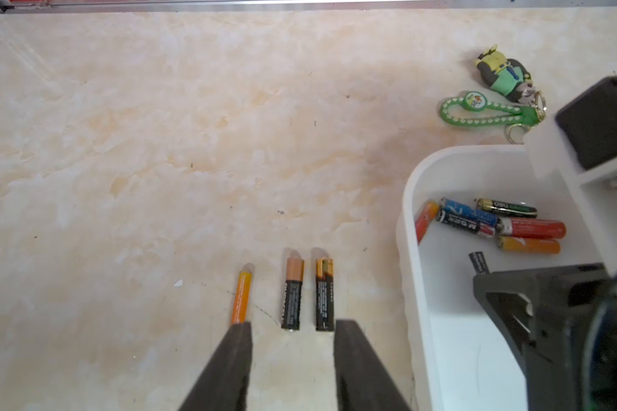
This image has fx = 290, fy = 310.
Input: I want to know the distance between the gripper fingertips and the small figure trinket at pixel column 502, row 72.
Output: 0.329m
Input: Forward gap along the gripper's pointing direction between gripper tips and the green keychain strap at pixel column 487, row 111?
Output: 0.233m
Input: how far to strafe and how far to raise or lower to aim at the green keychain strap at pixel column 487, row 111
Output: 0.204m to the right; 0.002m up
